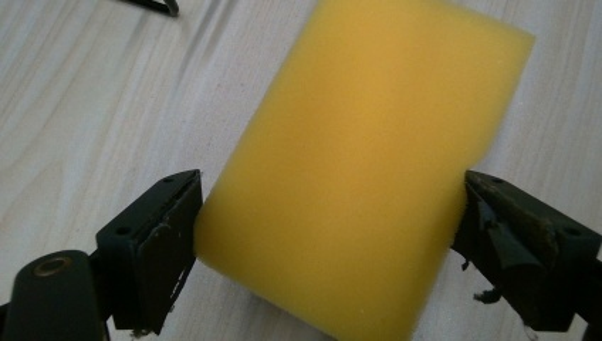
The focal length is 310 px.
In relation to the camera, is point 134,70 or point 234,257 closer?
point 234,257

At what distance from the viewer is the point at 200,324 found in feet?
0.377

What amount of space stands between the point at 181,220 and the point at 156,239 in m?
0.012

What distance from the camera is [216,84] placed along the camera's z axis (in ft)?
0.437

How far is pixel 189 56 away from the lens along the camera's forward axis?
0.447 feet

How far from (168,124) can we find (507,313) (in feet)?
0.500

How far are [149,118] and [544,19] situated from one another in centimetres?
17.9

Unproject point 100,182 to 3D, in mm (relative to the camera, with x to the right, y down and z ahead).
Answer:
(-83, 5, 127)

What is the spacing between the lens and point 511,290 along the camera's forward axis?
7.0 centimetres

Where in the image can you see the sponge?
(369,162)

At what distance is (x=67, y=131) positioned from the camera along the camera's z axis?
0.131 meters

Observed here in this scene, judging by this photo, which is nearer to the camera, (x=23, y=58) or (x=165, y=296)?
(x=165, y=296)

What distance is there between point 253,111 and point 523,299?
0.108 metres

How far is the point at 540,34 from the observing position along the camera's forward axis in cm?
13.5

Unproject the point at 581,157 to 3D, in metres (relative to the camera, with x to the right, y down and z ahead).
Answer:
(0.114, -0.006, 0.124)

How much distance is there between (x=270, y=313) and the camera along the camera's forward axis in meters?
0.115

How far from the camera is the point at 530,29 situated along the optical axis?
136mm

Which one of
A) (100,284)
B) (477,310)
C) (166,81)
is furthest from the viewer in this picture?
(166,81)
